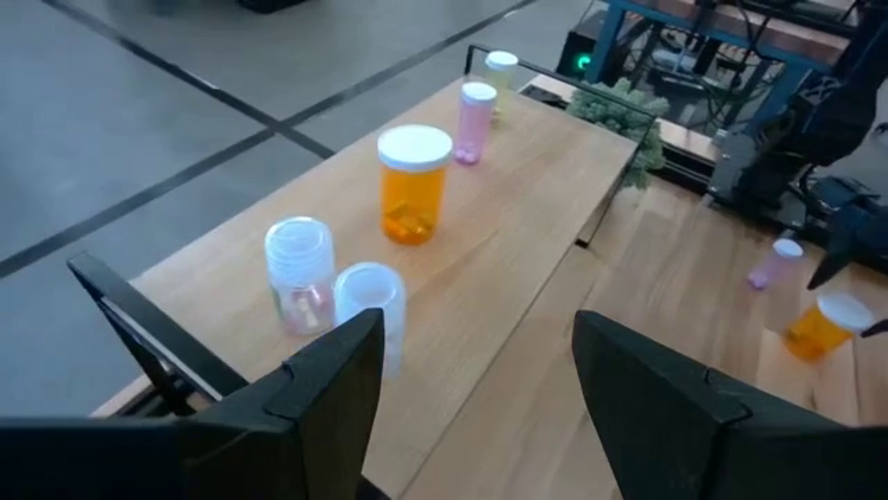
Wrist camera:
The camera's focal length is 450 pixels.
**Question:** Planning a pinch grasp on the white-capped orange medicine bottle near (414, 146): how wide is it? Roughly is fine.
**Answer:** 4 centimetres

**Question:** How far is the pink bottle near (479, 95) from me, looking through this camera? Roughly is fine.
**Answer:** 34 centimetres

**Question:** What's the span of the white-capped orange medicine bottle near (414, 146) along its longest direction? Roughly is fine.
**Answer:** 8 centimetres

**Question:** Okay, the pale yellow bottle near (501, 61) versus the white-capped orange medicine bottle near (414, 146): which one's closer to the camera?
**Answer:** the white-capped orange medicine bottle

**Question:** What's the distance between the pale yellow bottle near (501, 61) and the white-capped orange medicine bottle near (414, 146)? Roughly is fine.
**Answer:** 18 centimetres

